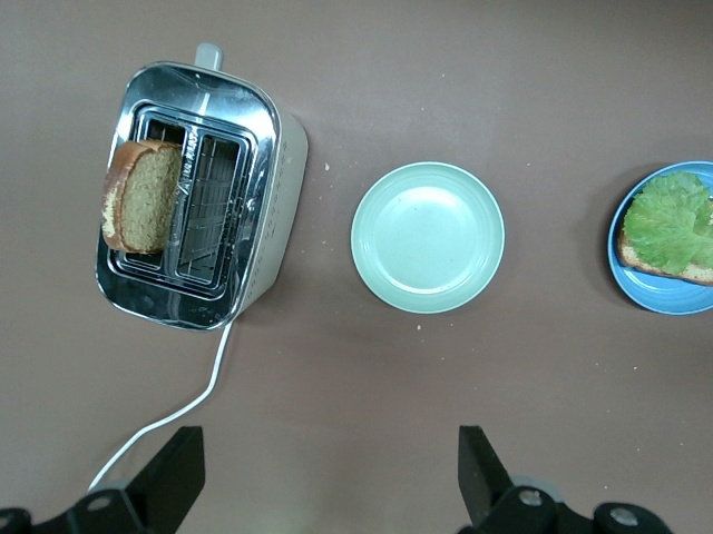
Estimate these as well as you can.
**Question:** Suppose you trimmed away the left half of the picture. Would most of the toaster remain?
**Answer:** No

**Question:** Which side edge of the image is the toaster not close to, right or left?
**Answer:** Right

